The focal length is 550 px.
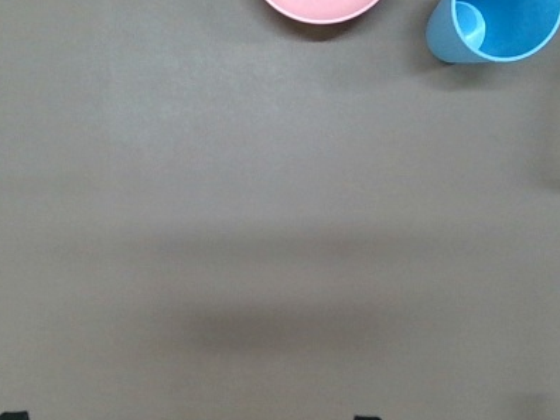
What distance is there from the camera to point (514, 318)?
1.859 ft

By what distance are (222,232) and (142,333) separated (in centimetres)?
13.4

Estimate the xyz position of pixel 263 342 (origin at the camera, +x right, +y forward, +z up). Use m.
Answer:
(-0.017, 0.556, -0.136)

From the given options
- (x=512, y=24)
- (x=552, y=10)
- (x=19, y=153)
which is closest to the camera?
(x=552, y=10)

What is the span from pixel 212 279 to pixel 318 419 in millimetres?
186

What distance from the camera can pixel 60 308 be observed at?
53.9 centimetres

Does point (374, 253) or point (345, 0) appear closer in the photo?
point (345, 0)

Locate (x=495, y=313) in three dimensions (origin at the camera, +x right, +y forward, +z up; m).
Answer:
(0.215, 0.565, -0.104)

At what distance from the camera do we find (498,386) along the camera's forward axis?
57.5cm

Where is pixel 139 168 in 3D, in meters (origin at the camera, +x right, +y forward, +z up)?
(-0.138, 0.526, 0.040)

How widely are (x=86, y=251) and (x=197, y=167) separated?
13.9cm

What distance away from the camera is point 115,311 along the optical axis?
54.3 cm

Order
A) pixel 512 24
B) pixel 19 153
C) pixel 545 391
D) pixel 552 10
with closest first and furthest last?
1. pixel 552 10
2. pixel 512 24
3. pixel 19 153
4. pixel 545 391

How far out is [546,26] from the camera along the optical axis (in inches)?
17.32

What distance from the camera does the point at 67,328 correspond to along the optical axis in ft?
1.780

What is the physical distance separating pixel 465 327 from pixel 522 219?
12.0cm

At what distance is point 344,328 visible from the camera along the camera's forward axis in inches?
21.99

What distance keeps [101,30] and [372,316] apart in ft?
1.261

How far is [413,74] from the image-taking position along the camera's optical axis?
20.90 inches

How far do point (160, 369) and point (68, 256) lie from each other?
150 millimetres

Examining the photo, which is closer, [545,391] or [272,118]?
[272,118]

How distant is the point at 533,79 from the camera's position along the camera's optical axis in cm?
53.8

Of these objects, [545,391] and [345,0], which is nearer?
[345,0]
